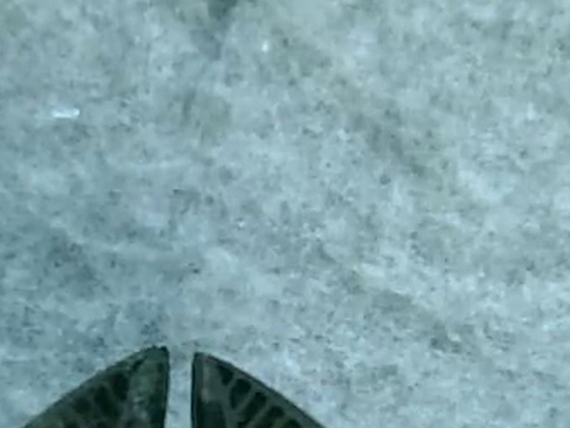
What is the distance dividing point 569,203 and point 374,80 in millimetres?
43

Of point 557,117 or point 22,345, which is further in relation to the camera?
point 557,117

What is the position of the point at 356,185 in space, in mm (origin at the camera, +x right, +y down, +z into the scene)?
(13, -5, 139)

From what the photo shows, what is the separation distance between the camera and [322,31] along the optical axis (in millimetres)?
142

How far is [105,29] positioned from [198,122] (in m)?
0.024

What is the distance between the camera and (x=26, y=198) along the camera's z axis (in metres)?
0.130

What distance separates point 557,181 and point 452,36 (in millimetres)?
33

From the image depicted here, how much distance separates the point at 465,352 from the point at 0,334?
8.2cm

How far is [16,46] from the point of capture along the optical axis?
0.133m

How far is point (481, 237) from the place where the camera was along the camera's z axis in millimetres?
142

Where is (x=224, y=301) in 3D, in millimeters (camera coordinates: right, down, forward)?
(-11, 15, 133)

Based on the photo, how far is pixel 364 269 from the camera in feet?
0.450

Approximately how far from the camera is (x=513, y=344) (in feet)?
0.461

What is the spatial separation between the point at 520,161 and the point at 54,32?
0.088m

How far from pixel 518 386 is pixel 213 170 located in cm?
6.7

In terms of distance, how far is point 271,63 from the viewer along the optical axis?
139 millimetres

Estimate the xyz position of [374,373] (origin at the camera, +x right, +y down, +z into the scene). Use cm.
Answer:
(1.6, 2.8, 13.6)

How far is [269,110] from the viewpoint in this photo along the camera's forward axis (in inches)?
5.44

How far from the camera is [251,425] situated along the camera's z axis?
105 millimetres
